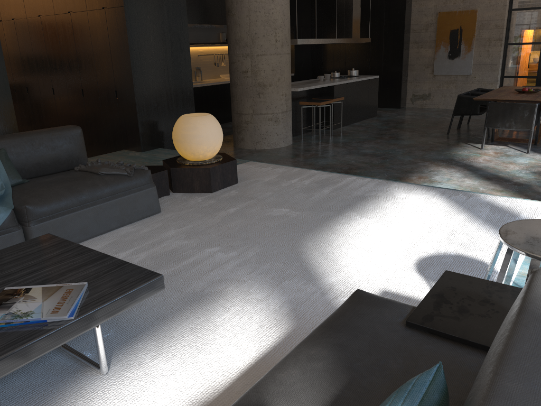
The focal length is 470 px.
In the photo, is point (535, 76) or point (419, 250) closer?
point (419, 250)

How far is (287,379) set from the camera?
124 cm

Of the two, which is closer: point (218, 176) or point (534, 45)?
point (218, 176)

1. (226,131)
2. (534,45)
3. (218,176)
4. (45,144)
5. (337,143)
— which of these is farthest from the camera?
(534,45)

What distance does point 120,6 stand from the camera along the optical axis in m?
5.45

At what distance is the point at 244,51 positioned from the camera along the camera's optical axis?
763cm

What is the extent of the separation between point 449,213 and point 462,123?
23.6 ft

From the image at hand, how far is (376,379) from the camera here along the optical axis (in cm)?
122

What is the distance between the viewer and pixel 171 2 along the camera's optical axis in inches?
235

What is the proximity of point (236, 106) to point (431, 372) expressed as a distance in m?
7.48

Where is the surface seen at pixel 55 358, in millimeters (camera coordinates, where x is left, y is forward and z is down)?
(897, 1952, 648)

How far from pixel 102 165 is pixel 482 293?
289 cm

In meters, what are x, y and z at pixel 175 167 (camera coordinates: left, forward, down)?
(0.84, 4.12, -0.31)

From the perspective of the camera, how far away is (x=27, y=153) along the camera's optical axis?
333 centimetres

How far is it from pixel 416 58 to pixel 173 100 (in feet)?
27.1

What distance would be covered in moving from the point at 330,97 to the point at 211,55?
157 inches

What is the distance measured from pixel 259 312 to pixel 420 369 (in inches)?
43.3

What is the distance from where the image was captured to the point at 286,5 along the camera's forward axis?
25.1ft

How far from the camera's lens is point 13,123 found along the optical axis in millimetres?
4584

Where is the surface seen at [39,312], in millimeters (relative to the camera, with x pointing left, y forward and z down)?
(827, 1679, 391)

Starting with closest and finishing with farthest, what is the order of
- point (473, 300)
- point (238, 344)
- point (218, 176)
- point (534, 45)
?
point (473, 300) < point (238, 344) < point (218, 176) < point (534, 45)

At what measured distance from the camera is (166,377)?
1.83 metres

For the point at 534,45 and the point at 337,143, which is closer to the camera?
the point at 337,143
